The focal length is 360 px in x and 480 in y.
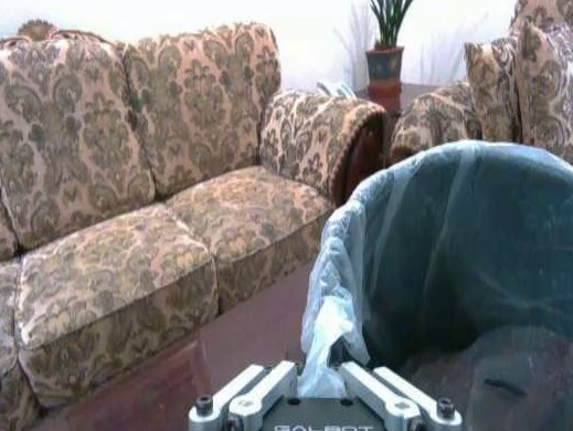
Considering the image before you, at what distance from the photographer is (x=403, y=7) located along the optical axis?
95.86 inches

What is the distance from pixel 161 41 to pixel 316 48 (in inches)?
44.84

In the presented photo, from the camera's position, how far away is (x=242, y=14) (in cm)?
213.8

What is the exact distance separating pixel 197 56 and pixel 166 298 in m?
0.959

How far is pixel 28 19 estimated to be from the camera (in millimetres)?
1608

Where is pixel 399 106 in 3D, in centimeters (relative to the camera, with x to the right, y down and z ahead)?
(73.4, -53.3, 235.8)

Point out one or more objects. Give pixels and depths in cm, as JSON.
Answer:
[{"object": "trash bin", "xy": [487, 280], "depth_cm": 27.7}]

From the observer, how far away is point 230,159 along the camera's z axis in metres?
1.822

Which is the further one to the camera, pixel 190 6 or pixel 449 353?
pixel 190 6

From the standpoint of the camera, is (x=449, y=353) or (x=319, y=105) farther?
(x=319, y=105)

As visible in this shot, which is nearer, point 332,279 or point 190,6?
point 332,279

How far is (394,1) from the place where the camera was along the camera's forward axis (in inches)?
95.45

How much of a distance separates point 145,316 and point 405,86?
219.5 centimetres

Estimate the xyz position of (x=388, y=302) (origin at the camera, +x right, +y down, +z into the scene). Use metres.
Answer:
(0.082, 0.052, 0.287)

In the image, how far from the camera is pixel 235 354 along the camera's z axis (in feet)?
2.464

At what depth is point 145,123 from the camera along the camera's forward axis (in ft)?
5.361

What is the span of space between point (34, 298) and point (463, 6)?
10.477 ft

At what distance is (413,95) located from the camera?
2367mm
